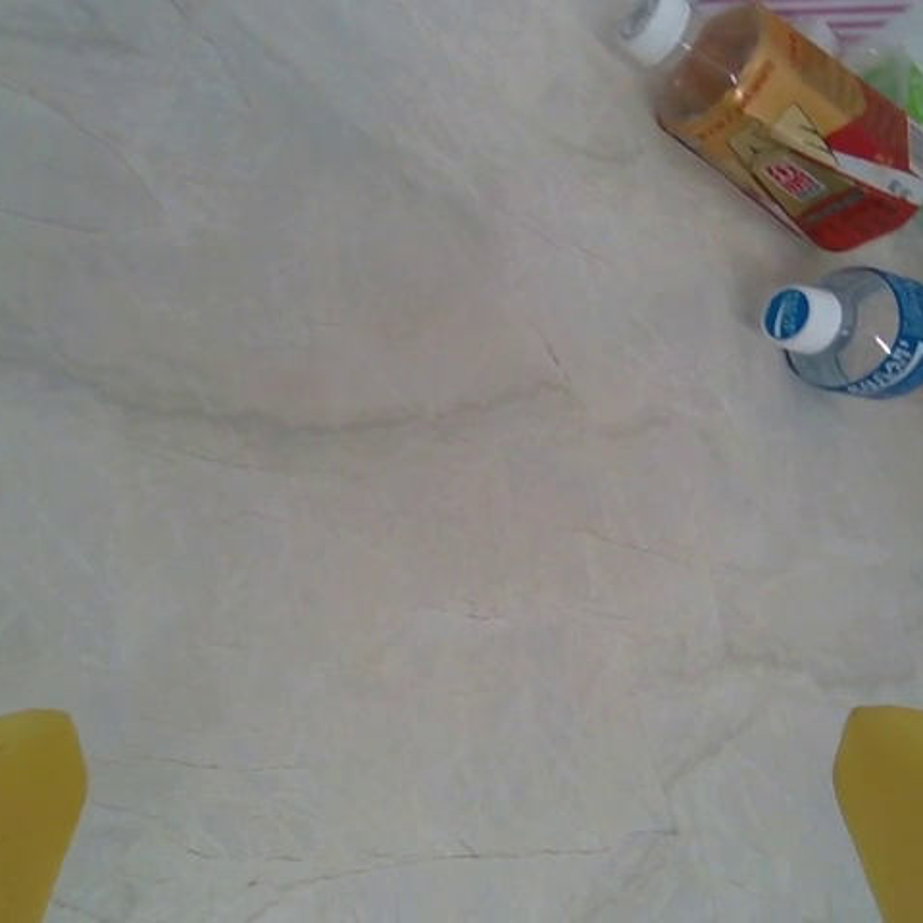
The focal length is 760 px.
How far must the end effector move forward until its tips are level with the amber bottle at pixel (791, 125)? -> The amber bottle at pixel (791, 125): 32.1 centimetres.
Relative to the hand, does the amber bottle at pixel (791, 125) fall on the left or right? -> The amber bottle at pixel (791, 125)? right.
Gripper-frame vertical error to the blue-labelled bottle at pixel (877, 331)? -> The gripper should go 2.8 centimetres down.
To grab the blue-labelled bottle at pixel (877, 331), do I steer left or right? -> Looks like right.
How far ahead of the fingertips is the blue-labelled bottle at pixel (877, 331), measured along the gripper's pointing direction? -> Something like 28.1 centimetres.
